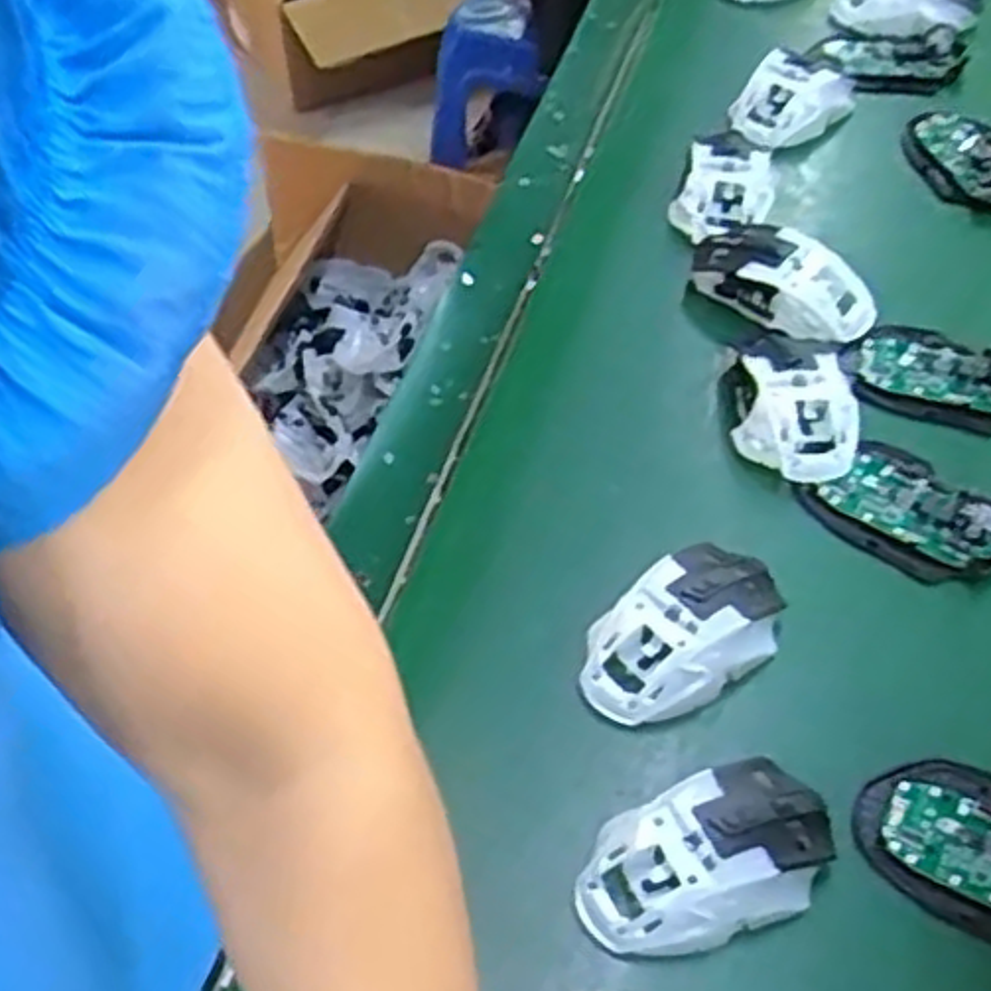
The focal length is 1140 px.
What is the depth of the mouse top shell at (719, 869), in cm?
49.4
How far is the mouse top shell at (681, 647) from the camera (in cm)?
56.8
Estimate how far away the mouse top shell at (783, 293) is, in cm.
71.0
